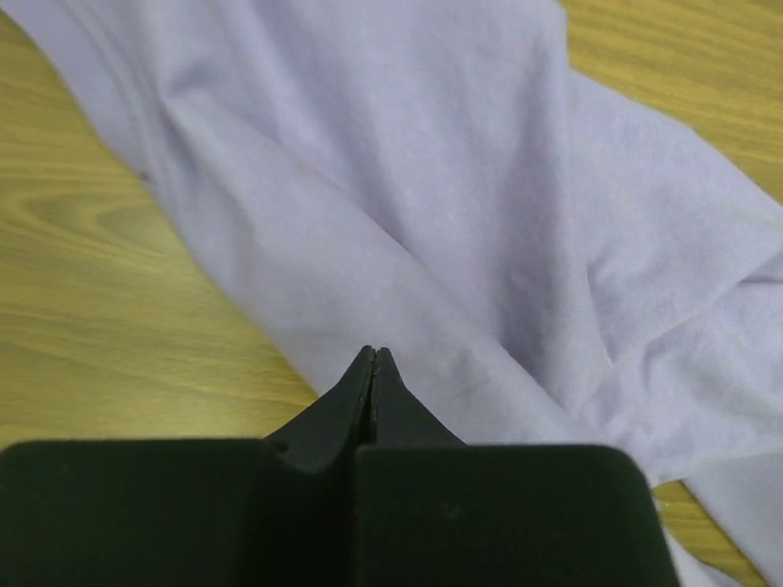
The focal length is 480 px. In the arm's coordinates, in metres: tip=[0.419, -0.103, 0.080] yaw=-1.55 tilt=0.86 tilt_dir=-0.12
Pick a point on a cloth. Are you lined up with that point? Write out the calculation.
Cloth: at (398, 176)
Going straight down, the gripper lands at: (363, 345)
Gap right in the image ≈ 0.015 m
Gap up in the image ≈ 0.067 m
Image right, in the arm's axes = (cos(yaw), sin(yaw)) = (cos(-1.55), sin(-1.55)) = (0.021, -1.000)
Image up, in the arm's axes = (-sin(yaw), cos(yaw)) = (1.000, 0.021)
Move = gap right × image right + gap up × image up = 0.015 × (0.021, -1.000) + 0.067 × (1.000, 0.021) = (0.067, -0.014) m
Goal = tip + move = (0.419, -0.103) + (0.067, -0.014) = (0.486, -0.117) m
Length of the move = √(0.067² + (-0.014)²) = 0.068 m
Lined up (within 0.02 m)? 0.068 ≥ 0.02, so no
